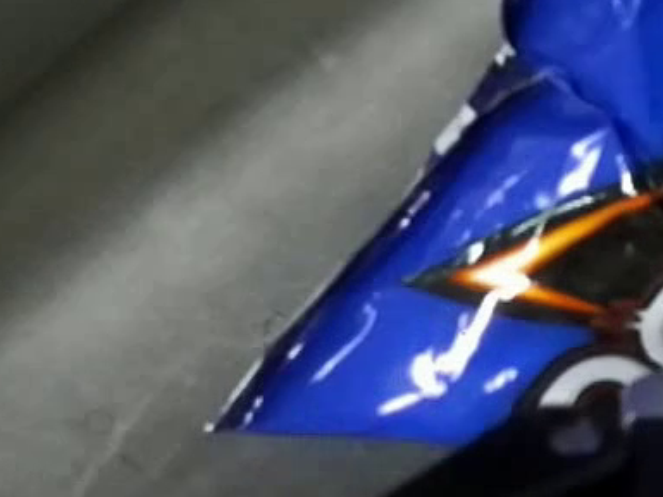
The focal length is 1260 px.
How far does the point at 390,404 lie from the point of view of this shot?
about 157 mm
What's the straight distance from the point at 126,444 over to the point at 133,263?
about 51 mm
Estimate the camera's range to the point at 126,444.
about 344 mm
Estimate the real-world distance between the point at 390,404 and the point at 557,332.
about 23 mm
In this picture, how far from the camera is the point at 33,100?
about 299 mm
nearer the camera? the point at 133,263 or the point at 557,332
the point at 557,332
